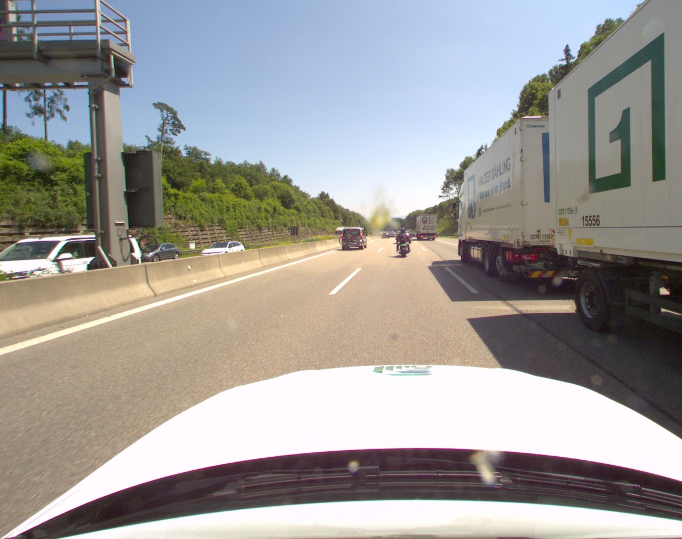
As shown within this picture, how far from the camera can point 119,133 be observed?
9.72m

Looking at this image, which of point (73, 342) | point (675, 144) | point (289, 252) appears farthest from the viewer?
point (289, 252)

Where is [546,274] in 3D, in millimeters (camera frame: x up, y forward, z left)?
(-128, 6996, -4270)

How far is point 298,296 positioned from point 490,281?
5.33m

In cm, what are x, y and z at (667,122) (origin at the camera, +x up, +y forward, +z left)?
(145, 307, -331)

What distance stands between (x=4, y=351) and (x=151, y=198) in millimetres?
5381

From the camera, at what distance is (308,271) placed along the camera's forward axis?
1456 centimetres

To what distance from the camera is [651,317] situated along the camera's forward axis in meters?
3.77

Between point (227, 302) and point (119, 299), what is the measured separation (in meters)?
2.15

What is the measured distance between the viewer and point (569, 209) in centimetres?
530

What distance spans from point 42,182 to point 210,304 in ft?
115

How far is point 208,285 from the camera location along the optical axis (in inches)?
452

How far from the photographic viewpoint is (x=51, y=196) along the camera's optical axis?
35.3m

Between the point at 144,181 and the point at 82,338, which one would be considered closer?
the point at 82,338

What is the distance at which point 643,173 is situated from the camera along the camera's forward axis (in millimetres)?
3504

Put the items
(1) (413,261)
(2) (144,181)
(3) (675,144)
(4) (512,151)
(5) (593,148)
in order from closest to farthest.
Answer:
(3) (675,144)
(5) (593,148)
(4) (512,151)
(2) (144,181)
(1) (413,261)

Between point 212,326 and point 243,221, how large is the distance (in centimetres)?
6583

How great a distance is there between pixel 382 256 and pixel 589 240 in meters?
16.9

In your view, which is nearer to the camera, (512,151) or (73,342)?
(73,342)

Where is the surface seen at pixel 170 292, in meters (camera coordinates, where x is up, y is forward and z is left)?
(-0.51, 10.22, 4.21)

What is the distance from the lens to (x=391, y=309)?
23.1ft

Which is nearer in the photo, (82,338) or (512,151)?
(82,338)

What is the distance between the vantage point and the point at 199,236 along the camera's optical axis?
5590 cm
